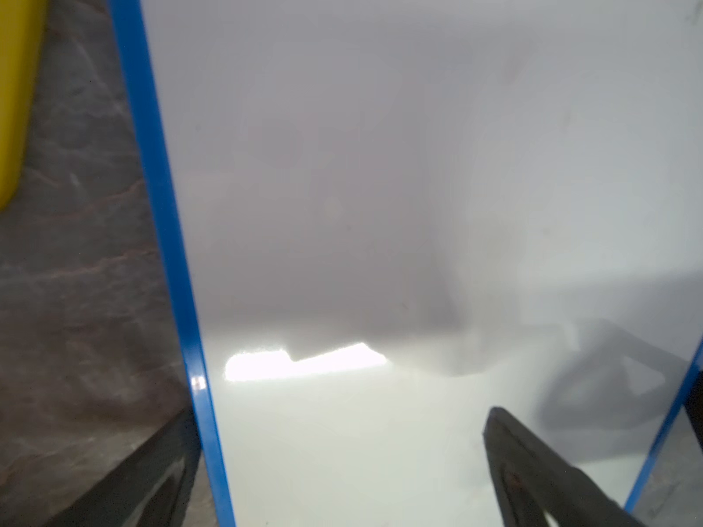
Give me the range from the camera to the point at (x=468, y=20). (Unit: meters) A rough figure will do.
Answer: 0.07
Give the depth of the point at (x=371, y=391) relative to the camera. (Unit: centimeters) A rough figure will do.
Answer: 10
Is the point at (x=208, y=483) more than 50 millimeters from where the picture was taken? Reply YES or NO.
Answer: YES
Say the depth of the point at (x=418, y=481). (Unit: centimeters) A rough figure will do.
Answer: 12
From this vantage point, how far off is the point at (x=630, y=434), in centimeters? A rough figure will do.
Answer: 14
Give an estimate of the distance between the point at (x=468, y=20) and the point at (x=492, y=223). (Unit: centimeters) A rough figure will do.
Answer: 5
